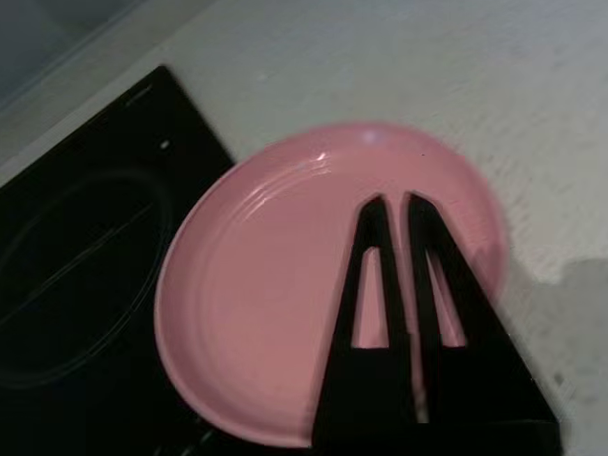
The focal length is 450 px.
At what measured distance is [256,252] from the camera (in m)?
0.28

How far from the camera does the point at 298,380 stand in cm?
22.6

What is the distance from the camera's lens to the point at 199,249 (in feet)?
0.93

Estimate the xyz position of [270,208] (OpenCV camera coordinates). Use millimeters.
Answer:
(-21, -12, 291)

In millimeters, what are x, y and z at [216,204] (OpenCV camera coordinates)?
(-54, -14, 289)

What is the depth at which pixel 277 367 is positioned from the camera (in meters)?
0.23

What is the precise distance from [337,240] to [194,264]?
3.42 inches

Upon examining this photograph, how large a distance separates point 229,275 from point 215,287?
11 mm

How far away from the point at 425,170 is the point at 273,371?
5.51 inches

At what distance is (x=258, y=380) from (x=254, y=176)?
128 millimetres

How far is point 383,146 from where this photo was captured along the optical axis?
276 mm

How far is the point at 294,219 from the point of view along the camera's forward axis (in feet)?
0.92

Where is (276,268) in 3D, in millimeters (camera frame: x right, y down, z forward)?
(-15, 24, 267)

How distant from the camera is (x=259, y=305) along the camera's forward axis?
0.847 ft

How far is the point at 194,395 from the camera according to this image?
8.84 inches

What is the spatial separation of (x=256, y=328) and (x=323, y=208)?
0.266 feet

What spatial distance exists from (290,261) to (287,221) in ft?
0.09

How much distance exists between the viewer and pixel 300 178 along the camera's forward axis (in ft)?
0.97
